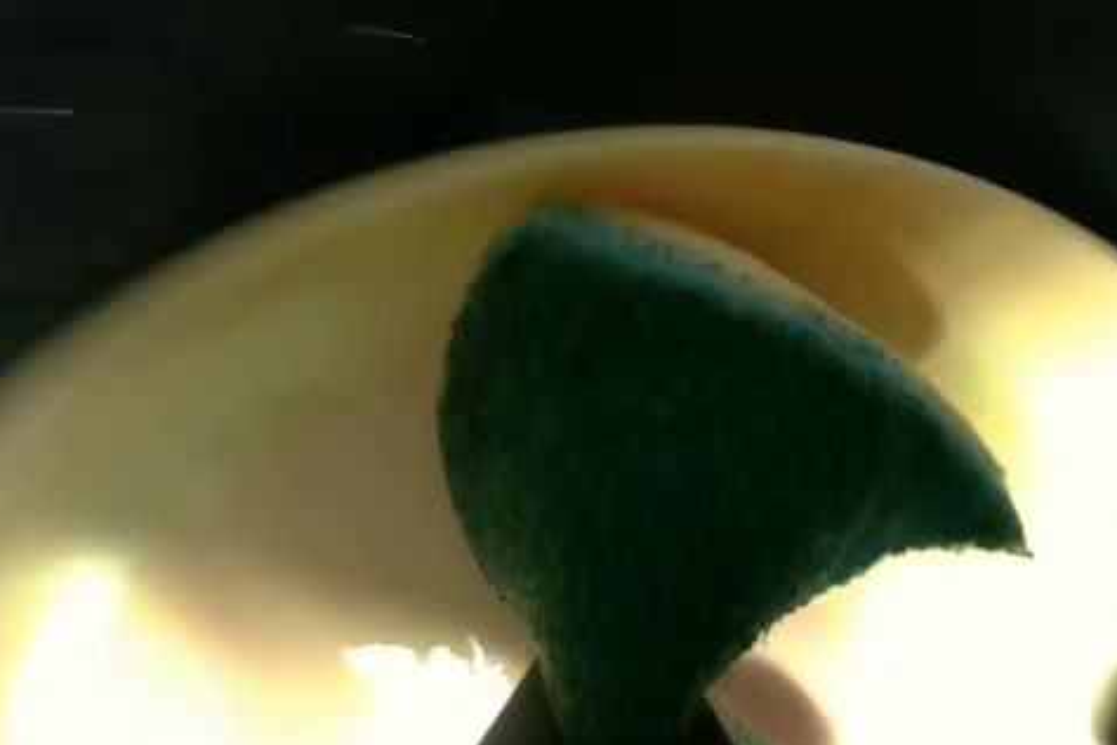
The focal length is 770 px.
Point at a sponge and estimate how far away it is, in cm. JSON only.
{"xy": [672, 475], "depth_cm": 7.6}
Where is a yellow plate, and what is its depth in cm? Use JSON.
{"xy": [203, 519], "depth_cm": 9.2}
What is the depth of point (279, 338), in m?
0.085
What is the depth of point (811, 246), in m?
0.091
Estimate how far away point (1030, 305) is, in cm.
9.9
